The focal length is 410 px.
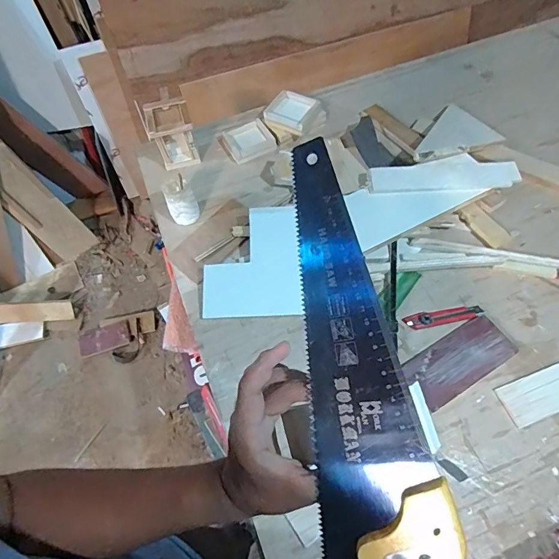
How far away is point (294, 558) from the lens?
2.078 ft

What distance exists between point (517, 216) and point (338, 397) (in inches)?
32.32

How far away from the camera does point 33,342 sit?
5.531ft

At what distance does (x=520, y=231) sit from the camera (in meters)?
0.91

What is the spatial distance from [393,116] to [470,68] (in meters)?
0.31

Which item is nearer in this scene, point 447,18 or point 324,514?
point 324,514

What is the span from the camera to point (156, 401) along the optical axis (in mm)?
1515

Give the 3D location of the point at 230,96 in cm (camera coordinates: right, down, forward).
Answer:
(-19.6, -72.2, 164.0)

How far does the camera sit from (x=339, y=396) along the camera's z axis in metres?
0.32

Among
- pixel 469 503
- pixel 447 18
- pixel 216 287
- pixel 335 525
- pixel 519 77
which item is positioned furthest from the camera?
pixel 447 18

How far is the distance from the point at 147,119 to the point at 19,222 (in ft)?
3.57

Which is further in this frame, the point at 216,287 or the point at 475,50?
the point at 475,50

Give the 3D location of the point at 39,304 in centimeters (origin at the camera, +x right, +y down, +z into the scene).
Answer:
(-97.2, 10.3, 167.8)

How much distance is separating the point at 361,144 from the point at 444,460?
2.475ft

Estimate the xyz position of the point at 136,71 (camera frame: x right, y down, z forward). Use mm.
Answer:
(-515, -748, 1492)

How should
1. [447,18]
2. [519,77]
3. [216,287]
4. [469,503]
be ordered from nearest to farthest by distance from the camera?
1. [469,503]
2. [216,287]
3. [519,77]
4. [447,18]

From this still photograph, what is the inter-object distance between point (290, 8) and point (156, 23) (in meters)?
0.47

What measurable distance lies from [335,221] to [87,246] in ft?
5.99

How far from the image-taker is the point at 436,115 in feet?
3.64

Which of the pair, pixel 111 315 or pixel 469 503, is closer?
pixel 469 503

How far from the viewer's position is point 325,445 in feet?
1.04

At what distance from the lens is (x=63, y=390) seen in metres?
1.58

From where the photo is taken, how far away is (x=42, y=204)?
5.771ft
